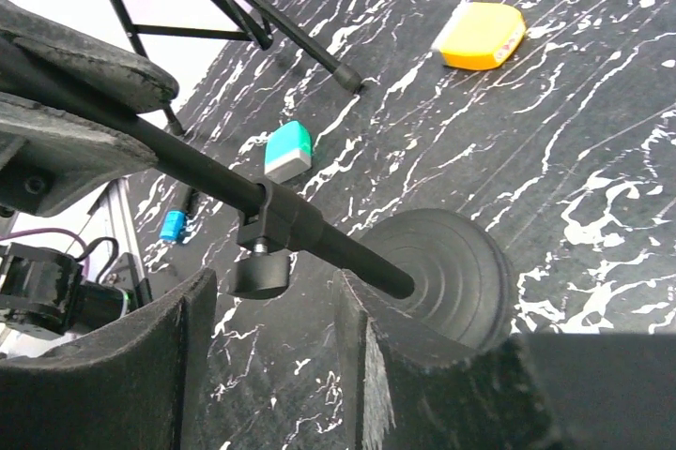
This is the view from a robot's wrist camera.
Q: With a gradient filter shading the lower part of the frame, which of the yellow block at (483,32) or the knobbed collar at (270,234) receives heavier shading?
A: The knobbed collar
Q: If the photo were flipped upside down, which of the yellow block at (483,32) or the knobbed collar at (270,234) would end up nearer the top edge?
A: The knobbed collar
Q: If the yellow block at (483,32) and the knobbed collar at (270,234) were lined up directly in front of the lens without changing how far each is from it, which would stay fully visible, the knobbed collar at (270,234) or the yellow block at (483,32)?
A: The knobbed collar
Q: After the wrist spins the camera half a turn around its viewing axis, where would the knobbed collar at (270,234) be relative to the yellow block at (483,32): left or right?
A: Right
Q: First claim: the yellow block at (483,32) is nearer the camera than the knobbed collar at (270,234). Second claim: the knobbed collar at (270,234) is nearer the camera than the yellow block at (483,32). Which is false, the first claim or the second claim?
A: The first claim
